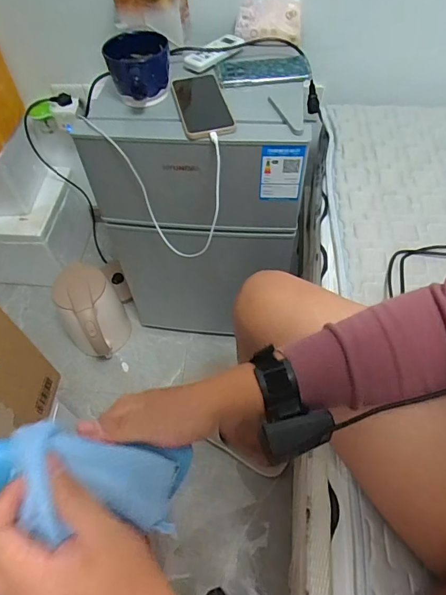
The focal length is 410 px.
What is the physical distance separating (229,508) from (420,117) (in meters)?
0.956

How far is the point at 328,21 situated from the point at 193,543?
1186 mm

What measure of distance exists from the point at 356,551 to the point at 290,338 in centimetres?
24.6

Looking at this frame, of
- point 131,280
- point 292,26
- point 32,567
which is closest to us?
point 32,567

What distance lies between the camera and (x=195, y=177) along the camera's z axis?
692mm

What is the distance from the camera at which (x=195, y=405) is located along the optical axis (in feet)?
1.233

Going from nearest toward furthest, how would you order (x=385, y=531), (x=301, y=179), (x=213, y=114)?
(x=385, y=531) < (x=301, y=179) < (x=213, y=114)

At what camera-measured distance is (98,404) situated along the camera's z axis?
1065mm

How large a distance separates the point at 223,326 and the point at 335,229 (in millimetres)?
526

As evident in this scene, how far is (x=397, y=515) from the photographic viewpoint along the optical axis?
0.447 metres

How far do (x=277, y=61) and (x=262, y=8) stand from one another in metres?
0.127

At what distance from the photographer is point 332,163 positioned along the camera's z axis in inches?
31.72

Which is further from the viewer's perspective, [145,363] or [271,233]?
[145,363]

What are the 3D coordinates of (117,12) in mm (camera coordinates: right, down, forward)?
(-194, -526, 735)

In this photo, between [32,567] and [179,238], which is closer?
[32,567]

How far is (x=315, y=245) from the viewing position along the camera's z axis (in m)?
0.728

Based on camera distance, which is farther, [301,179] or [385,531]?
[301,179]

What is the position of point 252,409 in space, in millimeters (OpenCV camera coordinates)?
(28, 103, 384)

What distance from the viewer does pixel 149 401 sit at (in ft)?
1.207

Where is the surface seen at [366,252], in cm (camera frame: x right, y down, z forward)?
(23.7, -7.4, 67.9)

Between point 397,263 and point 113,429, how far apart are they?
1.734 ft

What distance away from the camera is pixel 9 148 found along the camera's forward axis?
101.1 cm

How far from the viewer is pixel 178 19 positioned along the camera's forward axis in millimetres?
766
